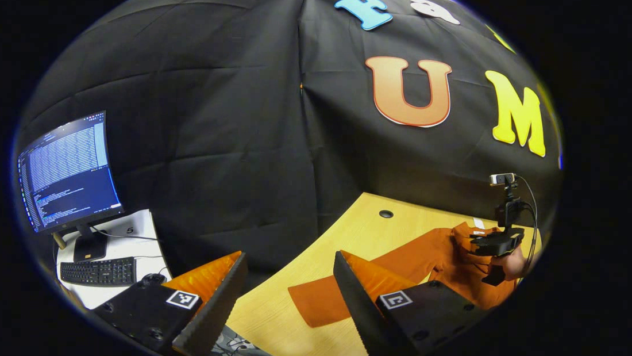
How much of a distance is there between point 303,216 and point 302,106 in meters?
0.53

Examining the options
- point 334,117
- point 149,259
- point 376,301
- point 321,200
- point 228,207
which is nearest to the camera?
point 376,301

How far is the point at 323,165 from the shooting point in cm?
76.8

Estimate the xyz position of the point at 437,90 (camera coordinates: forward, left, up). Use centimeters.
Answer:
(45.1, -42.2, 33.2)

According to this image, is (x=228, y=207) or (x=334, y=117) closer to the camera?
(x=228, y=207)

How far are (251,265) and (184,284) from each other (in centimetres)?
74.1

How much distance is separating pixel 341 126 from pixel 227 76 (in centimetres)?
48.5

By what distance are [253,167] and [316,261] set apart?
1.391 ft

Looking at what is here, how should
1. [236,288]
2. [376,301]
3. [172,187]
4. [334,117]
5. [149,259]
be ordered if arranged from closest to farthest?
[376,301]
[236,288]
[149,259]
[172,187]
[334,117]

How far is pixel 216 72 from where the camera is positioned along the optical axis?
47.4cm

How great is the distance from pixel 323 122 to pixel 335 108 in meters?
0.08

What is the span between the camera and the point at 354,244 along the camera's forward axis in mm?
441

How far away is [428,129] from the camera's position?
1.704 ft

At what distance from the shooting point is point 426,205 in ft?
2.04

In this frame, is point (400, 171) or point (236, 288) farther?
point (400, 171)

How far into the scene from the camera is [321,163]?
76.5cm

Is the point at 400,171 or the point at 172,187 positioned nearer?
the point at 172,187

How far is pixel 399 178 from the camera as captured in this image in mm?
649

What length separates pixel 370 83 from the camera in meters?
0.57

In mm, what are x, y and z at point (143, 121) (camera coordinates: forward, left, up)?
(361, 538, 210)

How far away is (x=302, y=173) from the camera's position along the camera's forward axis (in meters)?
0.74

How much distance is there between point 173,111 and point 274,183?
0.48 metres

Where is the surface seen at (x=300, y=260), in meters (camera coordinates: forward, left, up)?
(0.382, 0.032, -0.216)
